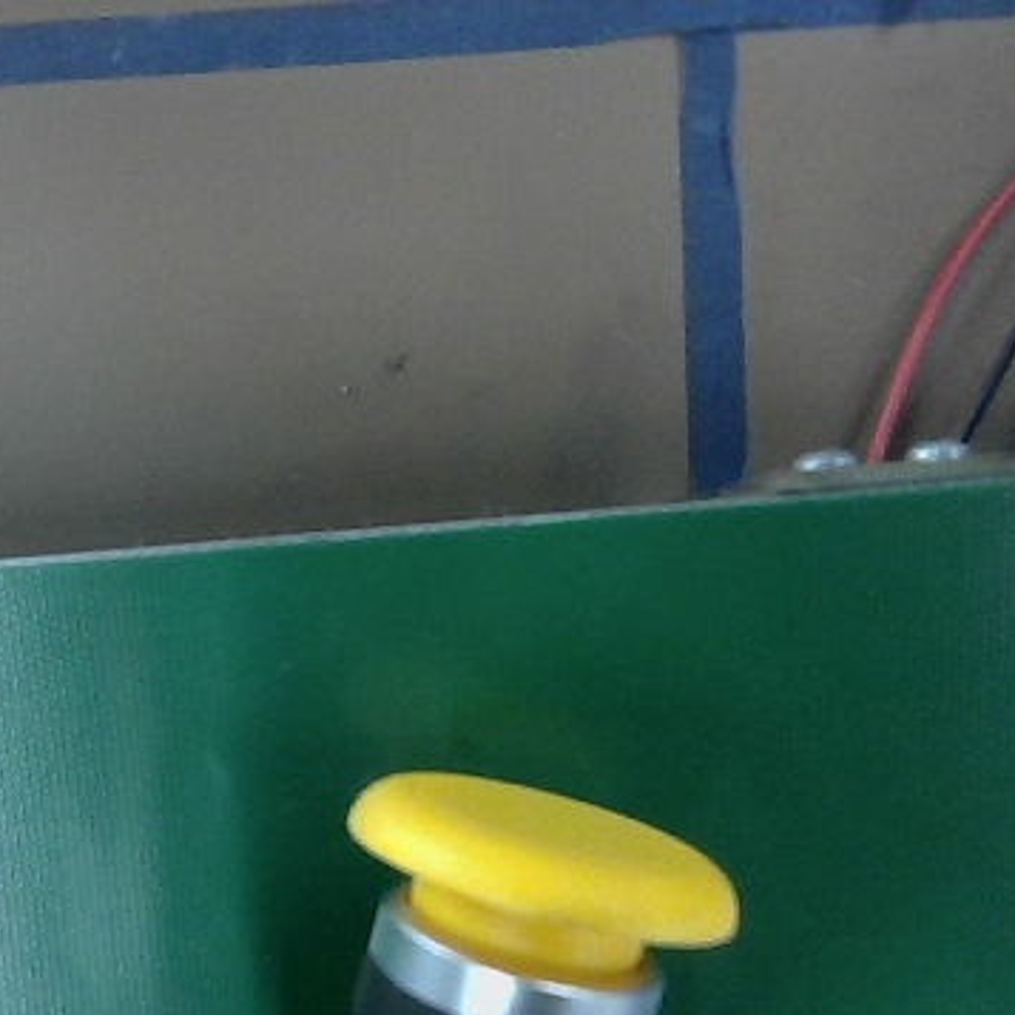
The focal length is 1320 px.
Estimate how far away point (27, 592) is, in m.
0.165
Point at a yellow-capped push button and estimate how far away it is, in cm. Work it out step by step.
Location: (544, 888)
Edges: (353, 835), (729, 937)
Apparent size = √((729 - 353)² + (937 - 835)²) = 390 px
Real size ≈ 4.4 cm
Depth = focal length × real size / apparent size = 1320 × 4.4 / 390 = 14.9 cm
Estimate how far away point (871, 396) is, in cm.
23.1
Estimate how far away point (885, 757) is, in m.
0.165
